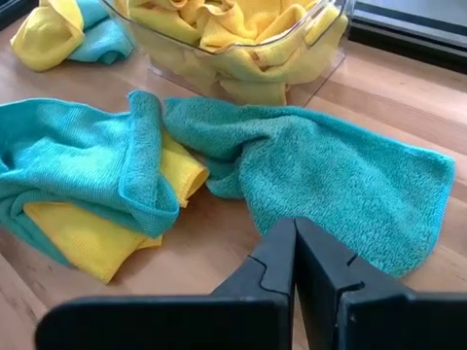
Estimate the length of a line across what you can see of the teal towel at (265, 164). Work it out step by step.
Real span ≈ 24.9 cm
Edges: (170, 133), (441, 222)
Span in the image = √((441 − 170)² + (222 − 133)²) = 285 px
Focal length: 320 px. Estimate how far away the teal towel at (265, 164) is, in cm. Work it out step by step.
Distance = focal length × real span / span in the image = 320 × 24.9 / 285 = 28.0 cm
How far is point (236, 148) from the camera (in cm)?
26.5
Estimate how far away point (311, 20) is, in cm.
25.2
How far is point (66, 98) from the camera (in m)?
0.404
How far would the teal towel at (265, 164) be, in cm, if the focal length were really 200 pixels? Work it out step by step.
Distance = focal length × real span / span in the image = 200 × 24.9 / 285 = 17.5 cm
